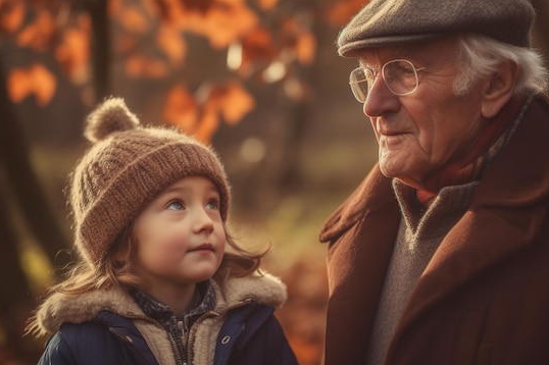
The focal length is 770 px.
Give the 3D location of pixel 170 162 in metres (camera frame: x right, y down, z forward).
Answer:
(-0.36, -0.07, 2.71)

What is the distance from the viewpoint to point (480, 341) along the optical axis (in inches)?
86.2

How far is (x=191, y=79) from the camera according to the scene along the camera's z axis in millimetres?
16760

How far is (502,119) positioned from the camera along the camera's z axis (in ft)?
7.89

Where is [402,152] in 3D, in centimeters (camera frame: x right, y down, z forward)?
(41, -10, 243)

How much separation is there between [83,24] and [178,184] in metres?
3.80

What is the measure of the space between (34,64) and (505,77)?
534 cm

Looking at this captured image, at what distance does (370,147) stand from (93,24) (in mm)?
13155

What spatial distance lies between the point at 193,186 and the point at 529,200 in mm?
1149

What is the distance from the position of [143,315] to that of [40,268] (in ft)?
22.6

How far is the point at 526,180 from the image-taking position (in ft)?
7.44

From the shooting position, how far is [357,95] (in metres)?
2.72

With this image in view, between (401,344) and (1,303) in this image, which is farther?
(1,303)

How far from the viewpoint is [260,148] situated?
1413 cm

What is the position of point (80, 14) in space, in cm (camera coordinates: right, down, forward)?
(-155, -134, 616)

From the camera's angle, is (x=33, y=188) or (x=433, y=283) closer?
(x=433, y=283)

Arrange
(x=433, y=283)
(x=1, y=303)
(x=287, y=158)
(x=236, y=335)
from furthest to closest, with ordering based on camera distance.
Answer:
1. (x=287, y=158)
2. (x=1, y=303)
3. (x=236, y=335)
4. (x=433, y=283)

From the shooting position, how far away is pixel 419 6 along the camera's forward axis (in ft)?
7.41

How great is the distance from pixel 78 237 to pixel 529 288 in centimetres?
160

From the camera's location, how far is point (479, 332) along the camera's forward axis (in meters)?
2.19

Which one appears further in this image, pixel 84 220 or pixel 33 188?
pixel 33 188

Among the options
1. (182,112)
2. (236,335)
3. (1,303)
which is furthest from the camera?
(1,303)

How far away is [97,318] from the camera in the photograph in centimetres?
262
